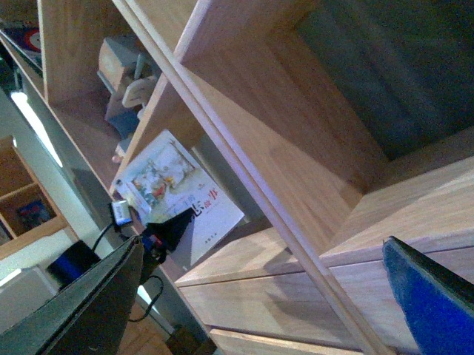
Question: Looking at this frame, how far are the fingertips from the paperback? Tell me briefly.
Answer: Around 410 mm, I'd say.

